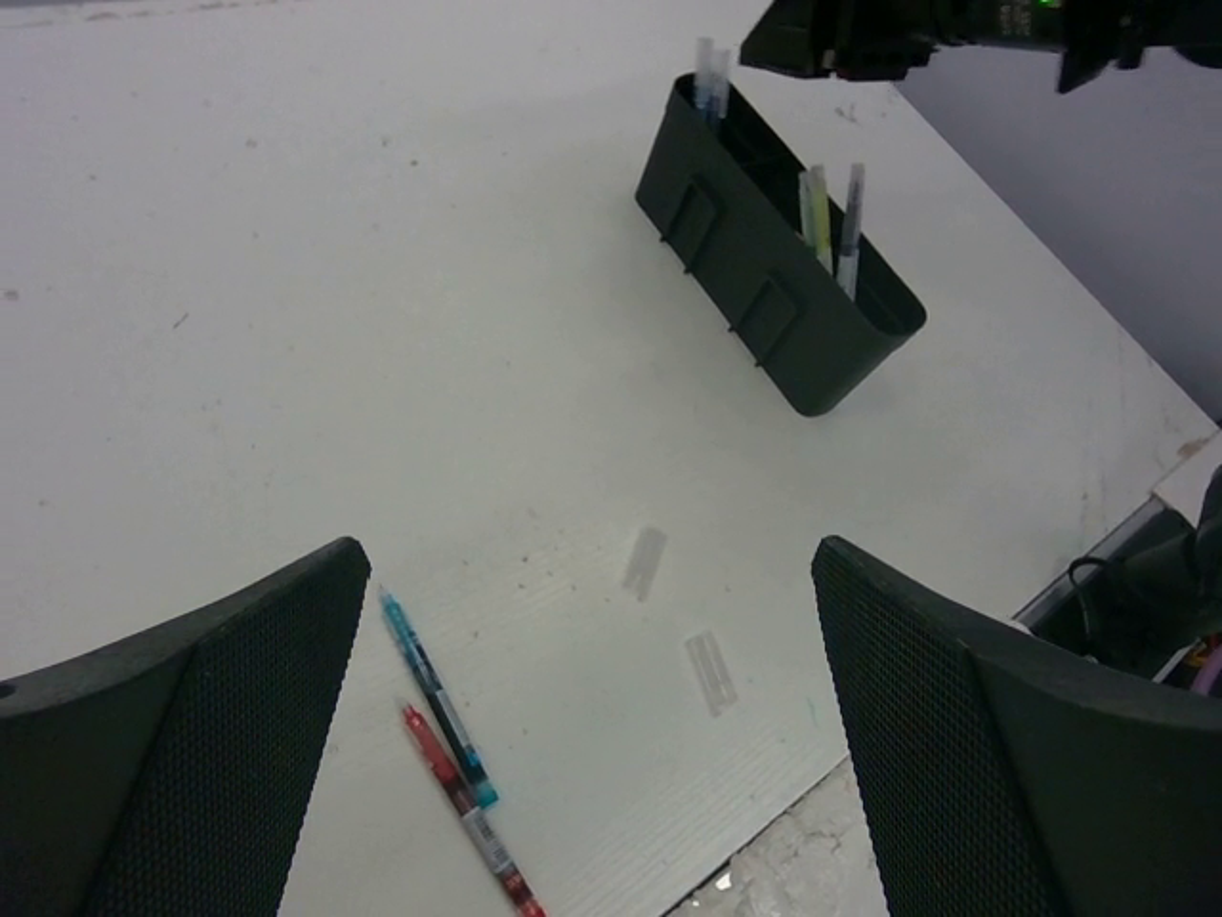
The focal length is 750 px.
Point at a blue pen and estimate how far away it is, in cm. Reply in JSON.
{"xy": [409, 644], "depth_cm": 37.5}
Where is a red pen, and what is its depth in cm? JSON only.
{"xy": [440, 763], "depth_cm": 35.5}
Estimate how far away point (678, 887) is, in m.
0.36
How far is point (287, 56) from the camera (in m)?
0.56
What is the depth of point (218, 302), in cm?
44.3
